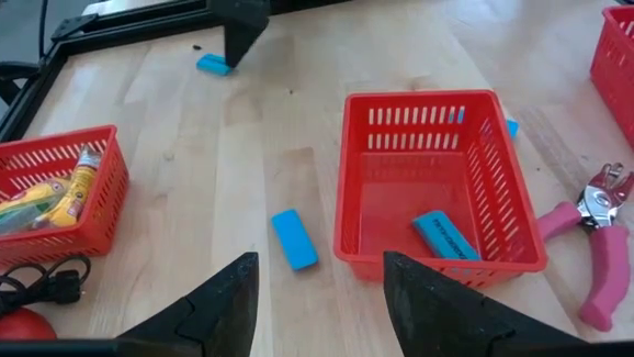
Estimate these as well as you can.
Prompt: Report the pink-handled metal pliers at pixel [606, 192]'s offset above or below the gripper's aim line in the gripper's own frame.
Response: down by 2.4 cm

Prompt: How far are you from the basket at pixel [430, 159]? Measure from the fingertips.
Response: about 23.9 cm

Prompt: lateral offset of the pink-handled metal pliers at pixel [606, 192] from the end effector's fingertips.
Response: right by 22.0 cm

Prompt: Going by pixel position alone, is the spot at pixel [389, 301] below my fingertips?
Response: yes

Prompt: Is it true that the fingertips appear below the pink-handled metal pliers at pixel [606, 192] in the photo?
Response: yes

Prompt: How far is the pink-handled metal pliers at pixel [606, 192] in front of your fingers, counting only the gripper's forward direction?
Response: about 14.4 cm

